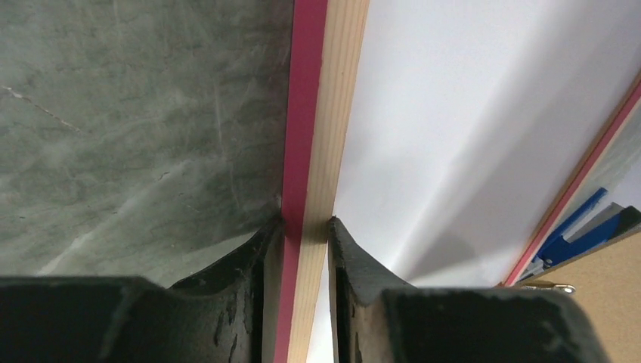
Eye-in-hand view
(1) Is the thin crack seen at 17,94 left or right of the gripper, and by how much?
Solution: left by 0.067 m
